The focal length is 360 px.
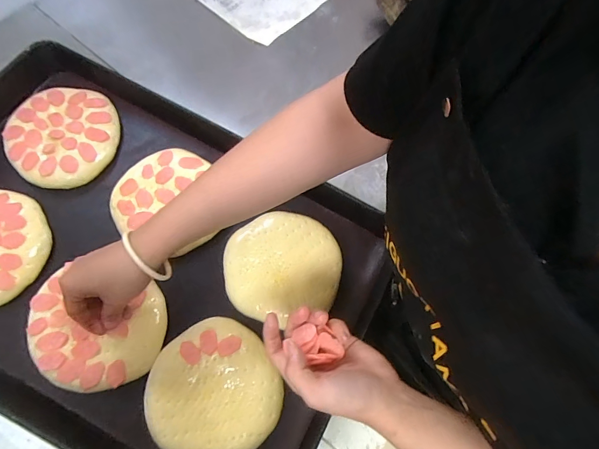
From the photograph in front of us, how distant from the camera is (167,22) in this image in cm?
61.0

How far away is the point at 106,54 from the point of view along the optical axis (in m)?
0.584

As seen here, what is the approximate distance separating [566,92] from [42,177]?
1.845ft

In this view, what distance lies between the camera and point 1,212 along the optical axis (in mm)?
462

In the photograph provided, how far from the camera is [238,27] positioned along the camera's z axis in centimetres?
61.2

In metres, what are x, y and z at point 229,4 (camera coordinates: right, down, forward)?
(-0.124, -0.392, 0.652)

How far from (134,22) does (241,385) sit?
0.586 m

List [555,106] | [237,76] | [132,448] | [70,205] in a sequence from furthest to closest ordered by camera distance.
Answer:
1. [237,76]
2. [70,205]
3. [132,448]
4. [555,106]

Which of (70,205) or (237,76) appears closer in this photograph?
(70,205)

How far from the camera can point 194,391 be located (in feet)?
1.338

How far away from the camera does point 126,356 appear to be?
42.5 cm

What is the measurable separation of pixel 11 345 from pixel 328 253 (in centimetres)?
39.1

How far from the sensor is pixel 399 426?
274 millimetres

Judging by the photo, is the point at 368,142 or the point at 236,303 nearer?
the point at 368,142

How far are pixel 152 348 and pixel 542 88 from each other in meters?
0.456

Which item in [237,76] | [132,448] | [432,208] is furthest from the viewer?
[237,76]

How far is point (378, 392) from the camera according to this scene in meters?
0.286

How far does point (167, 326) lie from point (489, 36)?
44.2 cm

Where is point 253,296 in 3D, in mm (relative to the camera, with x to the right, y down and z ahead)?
(-57, 93, 454)

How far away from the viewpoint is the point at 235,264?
46.3 cm

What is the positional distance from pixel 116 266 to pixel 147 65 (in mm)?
378

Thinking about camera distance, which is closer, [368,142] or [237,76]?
[368,142]

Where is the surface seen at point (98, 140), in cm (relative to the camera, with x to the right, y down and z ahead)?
(-27.7, -11.5, 50.9)
